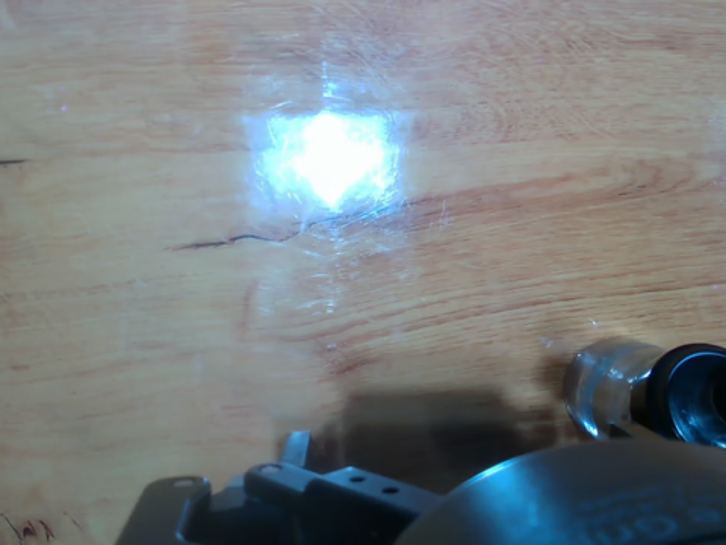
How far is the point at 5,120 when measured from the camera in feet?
1.38

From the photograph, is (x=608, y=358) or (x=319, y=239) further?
(x=319, y=239)

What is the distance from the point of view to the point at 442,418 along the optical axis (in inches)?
16.97

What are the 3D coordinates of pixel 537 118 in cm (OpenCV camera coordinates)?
(10.8, -9.5, 42.9)

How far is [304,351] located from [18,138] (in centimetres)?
22.2

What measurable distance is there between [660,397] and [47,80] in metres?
0.39

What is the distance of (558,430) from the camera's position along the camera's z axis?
1.422 ft

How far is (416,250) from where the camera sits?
428 millimetres

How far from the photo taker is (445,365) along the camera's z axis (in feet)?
1.41

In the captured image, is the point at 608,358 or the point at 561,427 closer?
the point at 608,358

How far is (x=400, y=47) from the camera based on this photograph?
0.43 meters

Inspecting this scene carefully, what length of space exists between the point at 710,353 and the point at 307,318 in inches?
8.70

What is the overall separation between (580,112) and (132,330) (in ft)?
1.01

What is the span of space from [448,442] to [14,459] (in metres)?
0.27

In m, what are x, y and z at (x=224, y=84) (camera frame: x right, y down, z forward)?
(-0.086, -0.117, 0.423)

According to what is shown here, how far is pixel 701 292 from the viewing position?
0.43m

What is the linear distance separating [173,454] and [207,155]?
0.19 meters

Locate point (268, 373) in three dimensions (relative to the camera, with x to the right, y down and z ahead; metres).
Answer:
(-0.059, 0.063, 0.427)

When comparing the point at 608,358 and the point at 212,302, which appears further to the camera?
the point at 212,302

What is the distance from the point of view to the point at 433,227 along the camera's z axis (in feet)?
1.41

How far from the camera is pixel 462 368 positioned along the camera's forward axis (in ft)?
1.41
